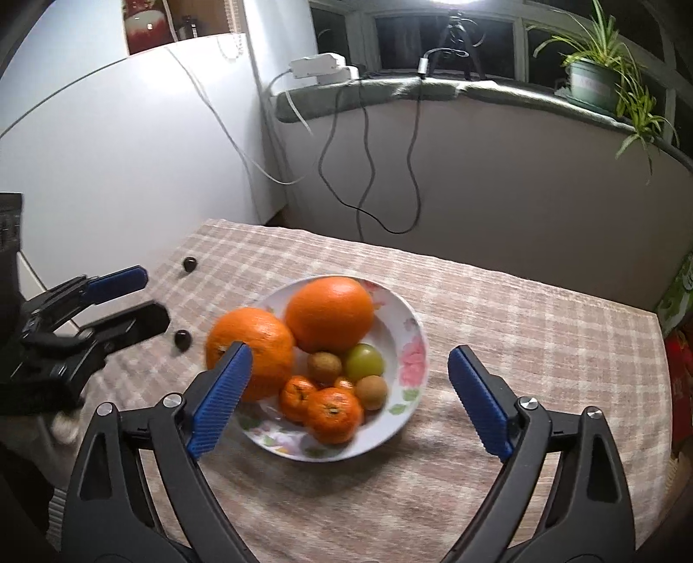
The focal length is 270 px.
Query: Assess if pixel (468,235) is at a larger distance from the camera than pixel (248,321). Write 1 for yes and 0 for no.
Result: 1
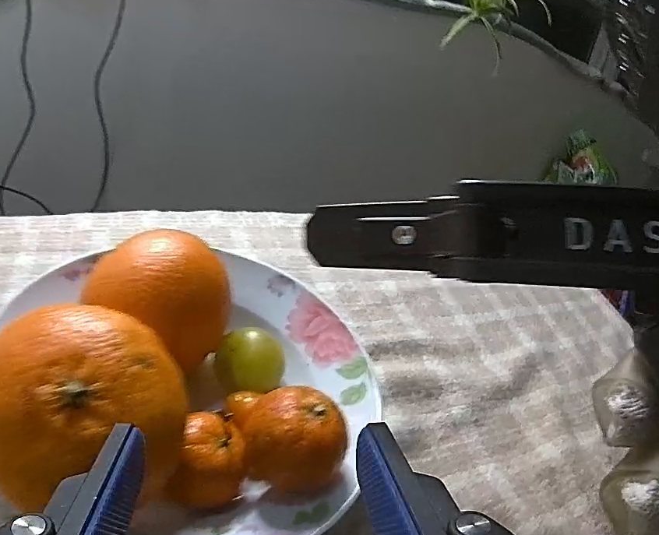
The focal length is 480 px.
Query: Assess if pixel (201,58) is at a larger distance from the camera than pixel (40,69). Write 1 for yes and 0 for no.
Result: 1
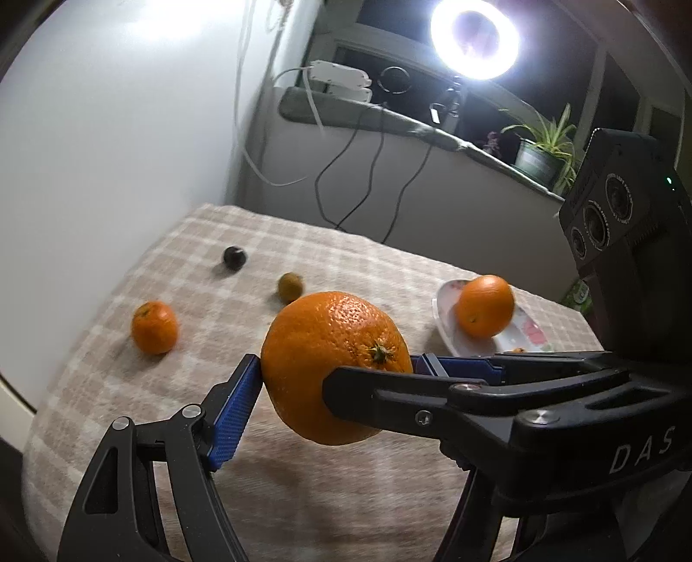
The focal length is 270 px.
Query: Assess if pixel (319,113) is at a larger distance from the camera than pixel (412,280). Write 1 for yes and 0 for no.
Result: 1
